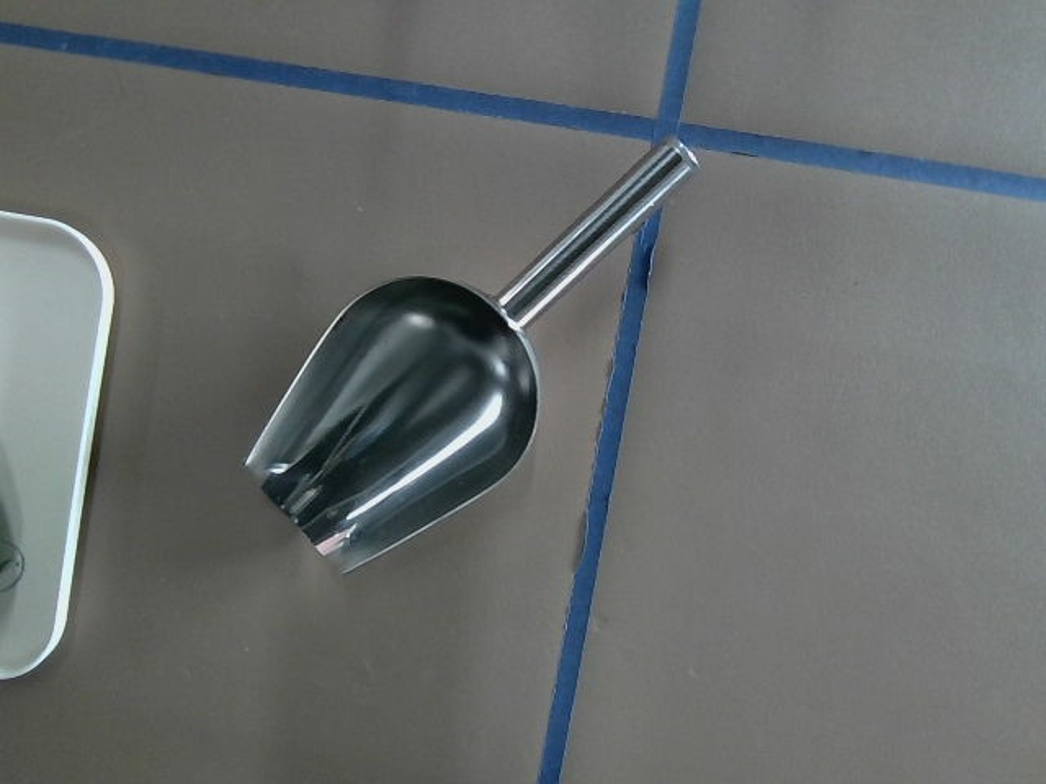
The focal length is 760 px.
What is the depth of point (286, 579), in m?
0.364
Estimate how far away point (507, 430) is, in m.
0.322
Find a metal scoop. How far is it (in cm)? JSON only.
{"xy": [409, 412], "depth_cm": 32.8}
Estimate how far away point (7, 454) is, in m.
0.366
